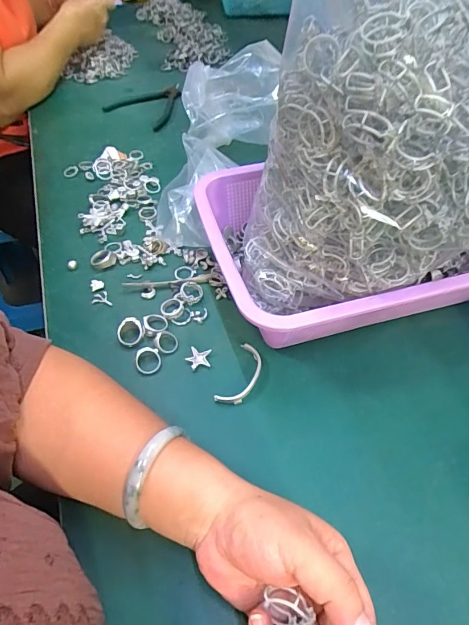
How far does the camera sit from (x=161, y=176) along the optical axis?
22.61 inches

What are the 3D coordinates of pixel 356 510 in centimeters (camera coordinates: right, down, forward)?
(9.1, 14.8, 31.2)

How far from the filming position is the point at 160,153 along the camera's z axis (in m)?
0.63

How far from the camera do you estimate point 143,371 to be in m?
0.38

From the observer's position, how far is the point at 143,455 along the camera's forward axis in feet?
0.88

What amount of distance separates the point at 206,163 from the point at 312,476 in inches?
13.73

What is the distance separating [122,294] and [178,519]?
25.2cm

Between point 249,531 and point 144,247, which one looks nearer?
point 249,531

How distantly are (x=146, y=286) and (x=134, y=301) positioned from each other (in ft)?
0.07

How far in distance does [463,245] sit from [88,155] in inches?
19.93

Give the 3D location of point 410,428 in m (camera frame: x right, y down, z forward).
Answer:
(0.149, 0.099, 0.355)

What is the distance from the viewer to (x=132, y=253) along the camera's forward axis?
476 mm

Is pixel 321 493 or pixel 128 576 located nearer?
pixel 128 576

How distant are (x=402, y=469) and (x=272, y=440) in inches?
4.11

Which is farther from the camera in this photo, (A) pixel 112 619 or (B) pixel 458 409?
(B) pixel 458 409

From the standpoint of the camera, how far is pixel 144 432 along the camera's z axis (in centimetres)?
28.2

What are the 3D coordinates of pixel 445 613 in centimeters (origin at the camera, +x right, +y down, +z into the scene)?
(13.8, 19.7, 27.3)

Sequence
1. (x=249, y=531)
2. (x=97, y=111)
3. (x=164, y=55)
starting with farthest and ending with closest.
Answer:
(x=164, y=55)
(x=97, y=111)
(x=249, y=531)

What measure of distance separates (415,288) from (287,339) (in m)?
0.12

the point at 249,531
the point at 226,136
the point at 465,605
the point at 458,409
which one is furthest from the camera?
the point at 226,136

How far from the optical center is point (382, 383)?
38.2 centimetres

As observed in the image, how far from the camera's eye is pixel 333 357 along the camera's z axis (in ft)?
1.31

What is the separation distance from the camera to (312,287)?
36.4 cm
